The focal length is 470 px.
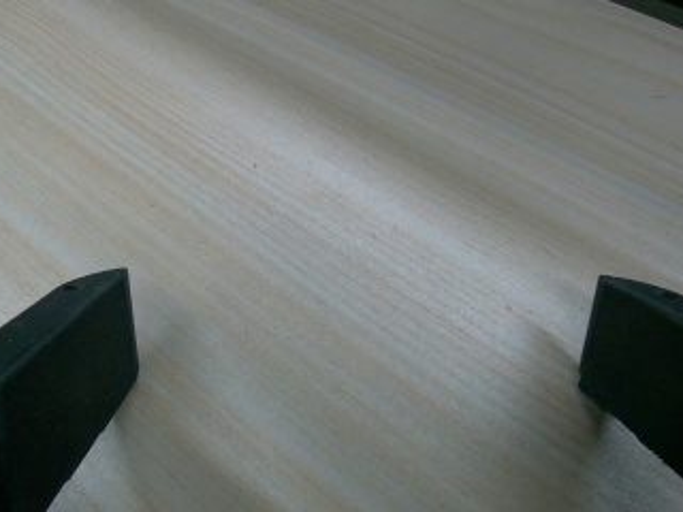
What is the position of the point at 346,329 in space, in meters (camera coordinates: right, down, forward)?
(0.001, 0.022, 0.141)

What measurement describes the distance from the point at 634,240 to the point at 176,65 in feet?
0.626

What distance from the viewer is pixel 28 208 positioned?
0.154 m

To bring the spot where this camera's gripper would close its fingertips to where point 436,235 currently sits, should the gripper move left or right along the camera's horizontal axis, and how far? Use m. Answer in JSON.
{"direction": "right", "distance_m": 0.030}

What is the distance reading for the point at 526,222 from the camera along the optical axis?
16.7cm

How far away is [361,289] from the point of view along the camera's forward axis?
0.149 metres

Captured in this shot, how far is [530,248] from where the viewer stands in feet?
0.529

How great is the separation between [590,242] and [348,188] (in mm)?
85

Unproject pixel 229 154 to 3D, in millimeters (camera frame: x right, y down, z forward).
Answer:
(-42, -38, 172)

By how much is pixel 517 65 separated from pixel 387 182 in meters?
0.091

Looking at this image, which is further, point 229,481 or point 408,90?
point 408,90

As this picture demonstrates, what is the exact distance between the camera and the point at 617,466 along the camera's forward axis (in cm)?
12.2

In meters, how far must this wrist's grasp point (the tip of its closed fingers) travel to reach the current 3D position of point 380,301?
0.036

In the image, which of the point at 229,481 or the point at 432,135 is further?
the point at 432,135

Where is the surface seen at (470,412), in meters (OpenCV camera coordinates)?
(0.036, 0.044, 0.132)

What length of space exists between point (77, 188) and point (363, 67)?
12.6 cm

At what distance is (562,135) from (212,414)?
0.165 meters

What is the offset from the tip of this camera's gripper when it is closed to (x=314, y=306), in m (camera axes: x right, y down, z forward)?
(-0.011, 0.009, 0.032)

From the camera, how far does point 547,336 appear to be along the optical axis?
0.478ft

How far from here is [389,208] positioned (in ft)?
0.542

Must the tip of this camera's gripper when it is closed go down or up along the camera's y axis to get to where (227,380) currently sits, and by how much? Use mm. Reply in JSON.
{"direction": "down", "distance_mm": 29}

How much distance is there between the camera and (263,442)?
12.3 cm

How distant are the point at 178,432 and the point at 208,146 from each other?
0.337ft

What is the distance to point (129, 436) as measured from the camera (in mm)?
108

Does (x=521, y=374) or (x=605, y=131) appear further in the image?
(x=605, y=131)
